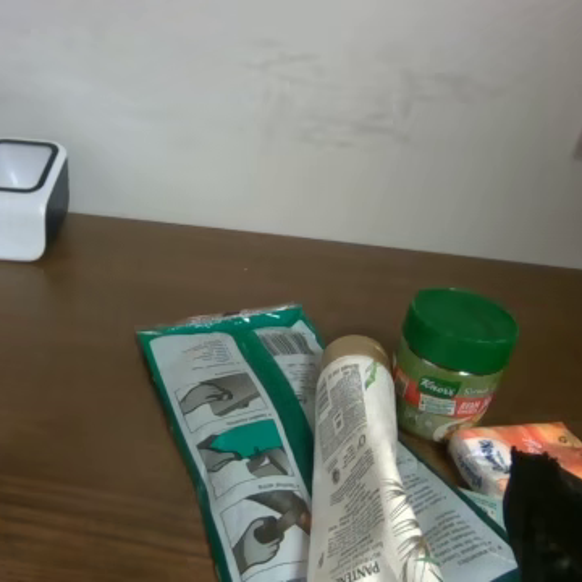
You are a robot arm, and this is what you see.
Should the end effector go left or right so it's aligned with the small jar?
Right.

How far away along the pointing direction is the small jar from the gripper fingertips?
19.4cm.

